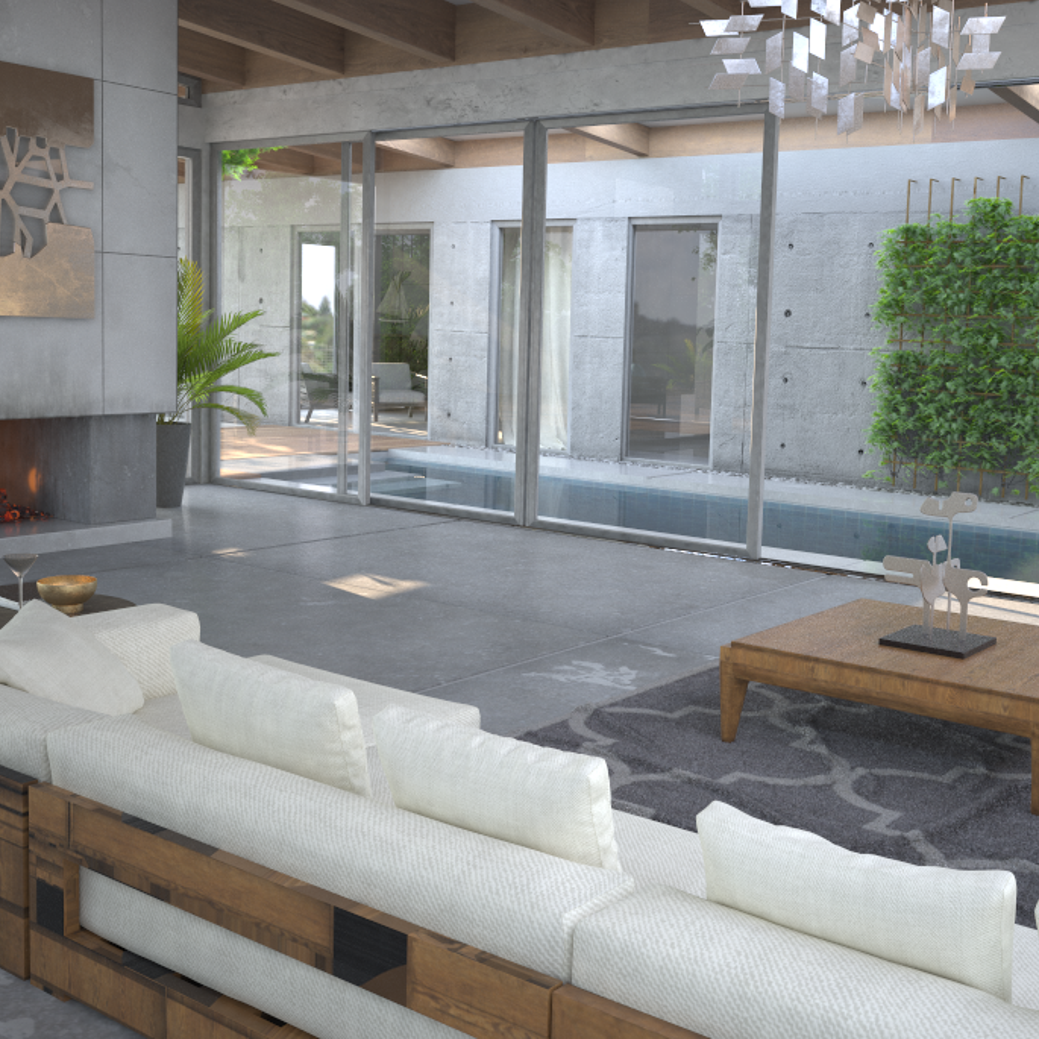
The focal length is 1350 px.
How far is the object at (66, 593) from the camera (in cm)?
419.4
